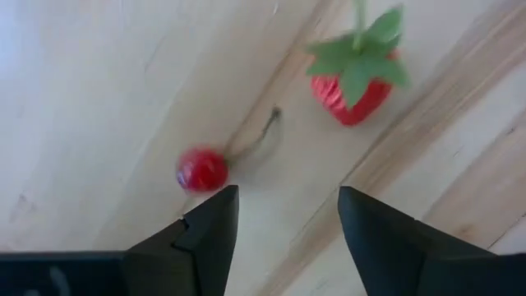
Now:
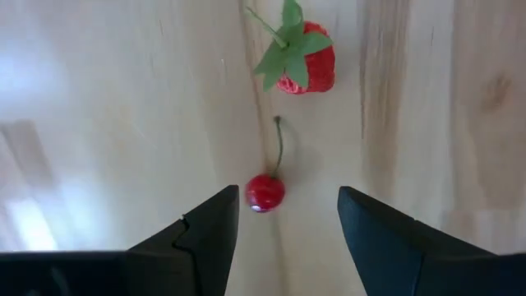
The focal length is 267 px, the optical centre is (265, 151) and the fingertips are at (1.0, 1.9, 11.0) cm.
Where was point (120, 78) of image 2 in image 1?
out of view
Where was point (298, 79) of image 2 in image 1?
[346, 92]
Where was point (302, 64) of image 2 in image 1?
[363, 82]
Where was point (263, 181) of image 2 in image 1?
[214, 158]
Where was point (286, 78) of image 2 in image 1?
[333, 81]
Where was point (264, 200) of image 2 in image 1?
[198, 177]
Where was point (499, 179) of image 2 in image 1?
out of view
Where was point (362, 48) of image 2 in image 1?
[402, 115]
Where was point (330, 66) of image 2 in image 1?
[374, 106]
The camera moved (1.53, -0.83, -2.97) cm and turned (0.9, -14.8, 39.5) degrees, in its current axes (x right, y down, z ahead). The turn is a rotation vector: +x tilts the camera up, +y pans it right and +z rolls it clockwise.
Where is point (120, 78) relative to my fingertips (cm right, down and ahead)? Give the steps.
Same point in image 1: out of view, so can't triangulate
Depth by eye ~ 14.6 cm
Right of the camera = (x - centre x) * depth / focal length = (120 - 265) * 14.6 / 267 = -7.9 cm
Down from the camera = (y - centre y) * depth / focal length = (78 - 151) * 14.6 / 267 = -4.0 cm
From the fingertips = (right, down, depth) - fingertips = (-7.9, -4.0, 14.6) - (1.0, 1.9, 11.0) = (-8.9, -5.9, 3.6) cm
Between the fingers? no
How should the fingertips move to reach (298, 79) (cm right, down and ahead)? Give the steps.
Same point in image 1: (346, 92)
Lens distortion: small
Corrected for the turn = (346, 92) rotated by (-0.9, 14.8, -39.5) degrees = (360, 25)
Parallax in x = 360 - 298 = 62 px
Pixels from centre = 360 - 265 = 95 px
Depth = (focal length * move right - pixels from centre * move ahead) / parallax = (267 * 1.53 - 95 * (-2.97)) / 62 = (408.51 - (-282.15)) / 62 = 690.66 / 62 = 11.1 cm
Right of the camera = (x - centre x) * depth / focal length = (298 - 265) * 11.1 / 267 = 1.4 cm
Down from the camera = (y - centre y) * depth / focal length = (79 - 151) * 11.1 / 267 = -3.0 cm
From the fingertips = (right, down, depth) - fingertips = (1.4, -3.0, 11.1) - (1.0, 1.9, 11.0) = (0.4, -4.9, 0.1) cm
Between the fingers? no
